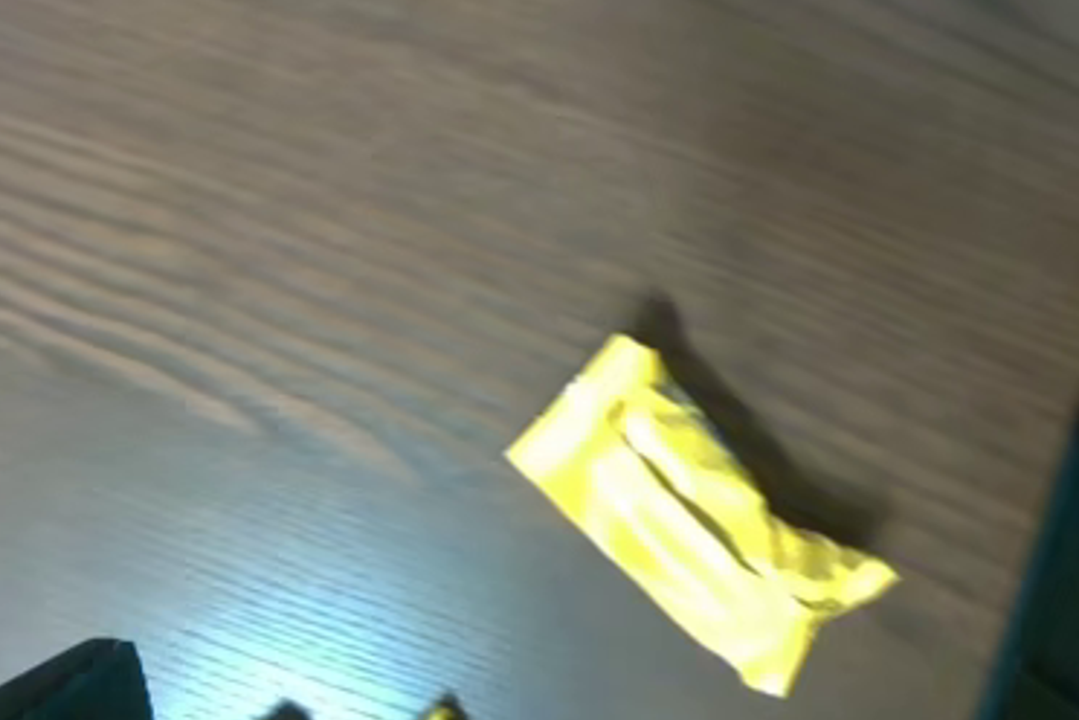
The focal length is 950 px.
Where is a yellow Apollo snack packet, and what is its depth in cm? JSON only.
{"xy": [619, 451], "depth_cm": 28.9}
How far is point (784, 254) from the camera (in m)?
0.326
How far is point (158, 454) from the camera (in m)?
0.324
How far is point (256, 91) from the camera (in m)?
0.331
